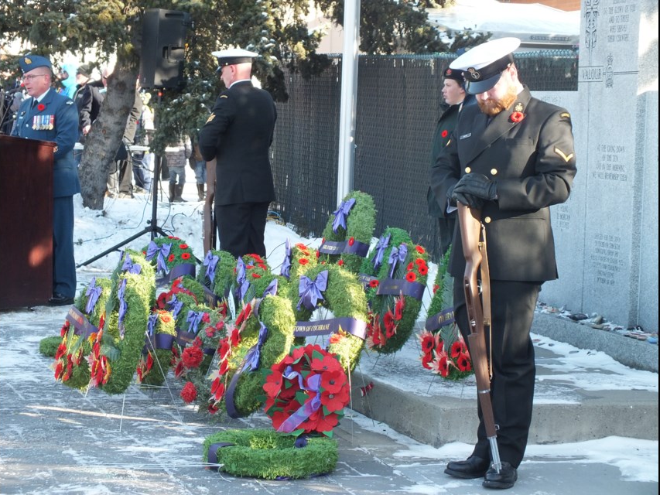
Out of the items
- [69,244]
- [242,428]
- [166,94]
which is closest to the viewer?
[242,428]

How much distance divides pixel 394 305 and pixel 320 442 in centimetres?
235

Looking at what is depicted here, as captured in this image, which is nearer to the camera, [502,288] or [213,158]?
[502,288]

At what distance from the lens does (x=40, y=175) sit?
618 inches

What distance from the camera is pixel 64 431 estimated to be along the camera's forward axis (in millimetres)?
9638

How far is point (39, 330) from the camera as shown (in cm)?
1446

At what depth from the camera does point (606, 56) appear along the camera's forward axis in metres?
13.4

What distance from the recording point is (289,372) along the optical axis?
8.71 meters

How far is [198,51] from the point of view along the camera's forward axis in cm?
2206

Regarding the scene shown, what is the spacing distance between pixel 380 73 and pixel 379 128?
2.15ft

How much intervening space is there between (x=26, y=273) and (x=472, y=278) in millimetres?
8372

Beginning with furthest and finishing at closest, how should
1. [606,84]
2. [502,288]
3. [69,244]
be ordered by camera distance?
[69,244], [606,84], [502,288]

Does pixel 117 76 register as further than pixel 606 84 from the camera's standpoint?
Yes

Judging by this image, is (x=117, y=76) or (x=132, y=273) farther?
(x=117, y=76)

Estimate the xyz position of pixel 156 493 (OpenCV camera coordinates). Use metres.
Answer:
(-0.72, 1.03, 7.85)

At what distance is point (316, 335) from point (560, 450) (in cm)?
136

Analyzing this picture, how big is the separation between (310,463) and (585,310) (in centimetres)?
596

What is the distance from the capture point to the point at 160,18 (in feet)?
60.3

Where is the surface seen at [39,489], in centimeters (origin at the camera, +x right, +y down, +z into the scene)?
(-122, 102, 794)

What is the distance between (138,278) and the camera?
1019cm

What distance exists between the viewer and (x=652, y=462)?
29.2ft

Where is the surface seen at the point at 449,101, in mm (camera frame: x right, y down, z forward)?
(728, -891, 11492)

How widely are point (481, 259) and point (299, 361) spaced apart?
50.0 inches
